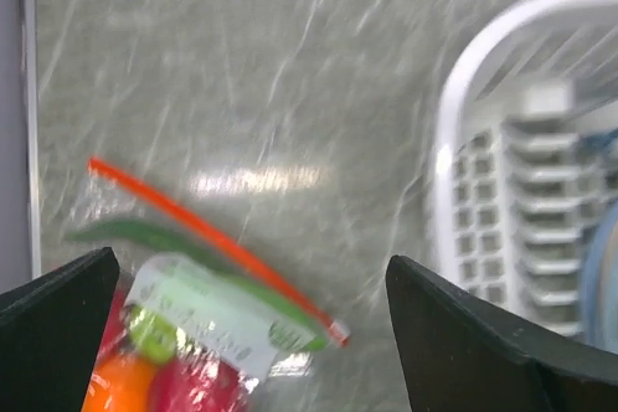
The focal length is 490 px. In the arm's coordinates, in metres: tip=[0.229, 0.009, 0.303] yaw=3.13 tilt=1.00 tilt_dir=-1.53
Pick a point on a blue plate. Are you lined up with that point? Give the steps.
Blue plate: at (591, 267)
Where the gripper would land if it went straight down: (289, 263)
Error right in the picture ≈ 0.214 m
Error up in the picture ≈ -0.002 m
Picture right, in the arm's axes = (cos(yaw), sin(yaw)) = (cos(3.13), sin(3.13)) = (-1.000, 0.012)
Picture up, in the arm's axes = (-sin(yaw), cos(yaw)) = (-0.012, -1.000)
Move = error right * picture right + error up * picture up = 0.214 * (-1.000, 0.012) + (-0.002) * (-0.012, -1.000) = (-0.214, 0.005) m
Target = tip + move = (0.229, 0.009) + (-0.214, 0.005) = (0.015, 0.014) m
Distance to move = sqrt((-0.214)^2 + 0.005^2) = 0.214 m
Lined up (within 0.02 m)? 0.214 >= 0.02, so no
